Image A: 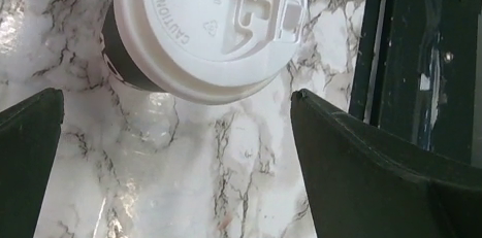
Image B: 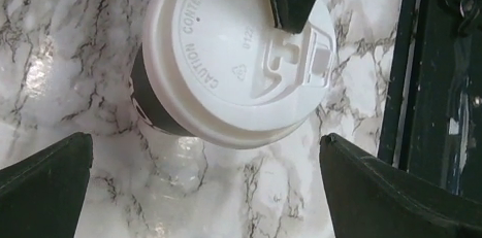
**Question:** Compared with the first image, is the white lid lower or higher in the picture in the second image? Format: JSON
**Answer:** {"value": "lower"}

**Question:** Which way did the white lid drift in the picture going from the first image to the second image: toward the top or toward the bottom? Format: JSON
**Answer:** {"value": "toward the bottom"}

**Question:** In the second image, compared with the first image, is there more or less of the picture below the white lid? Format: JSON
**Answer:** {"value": "less"}

